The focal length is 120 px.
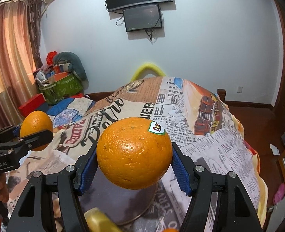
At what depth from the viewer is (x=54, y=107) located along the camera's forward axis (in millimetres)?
850

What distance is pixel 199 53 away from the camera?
44.33 inches

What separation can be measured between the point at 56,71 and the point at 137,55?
111.4 centimetres

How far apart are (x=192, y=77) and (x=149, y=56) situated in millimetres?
557

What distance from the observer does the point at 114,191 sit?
209 millimetres

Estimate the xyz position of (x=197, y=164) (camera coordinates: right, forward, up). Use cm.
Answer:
(12.5, 23.9, -10.8)

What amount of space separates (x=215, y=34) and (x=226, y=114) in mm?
1139

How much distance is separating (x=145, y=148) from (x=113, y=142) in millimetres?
23

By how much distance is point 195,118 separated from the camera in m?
0.389

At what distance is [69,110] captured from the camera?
86.4 centimetres

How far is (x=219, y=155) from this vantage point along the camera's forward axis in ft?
0.814

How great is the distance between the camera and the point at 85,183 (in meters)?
0.064

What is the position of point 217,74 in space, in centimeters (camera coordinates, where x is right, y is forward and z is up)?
(92.3, 120.2, 49.8)

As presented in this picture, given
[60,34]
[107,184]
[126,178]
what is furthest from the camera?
[60,34]

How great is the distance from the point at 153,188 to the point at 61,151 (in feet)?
0.892

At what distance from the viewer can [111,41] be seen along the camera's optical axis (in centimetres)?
122.4

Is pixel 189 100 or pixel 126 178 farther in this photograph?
pixel 189 100

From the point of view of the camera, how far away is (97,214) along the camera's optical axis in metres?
0.130

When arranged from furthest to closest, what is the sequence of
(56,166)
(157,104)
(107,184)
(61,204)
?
(157,104), (56,166), (107,184), (61,204)

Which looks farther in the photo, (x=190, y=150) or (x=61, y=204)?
(x=190, y=150)

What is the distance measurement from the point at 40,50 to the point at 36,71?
0.416m

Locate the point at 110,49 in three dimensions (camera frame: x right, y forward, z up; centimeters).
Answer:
(-38.5, 129.0, 80.9)

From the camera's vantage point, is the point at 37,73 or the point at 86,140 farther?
the point at 37,73
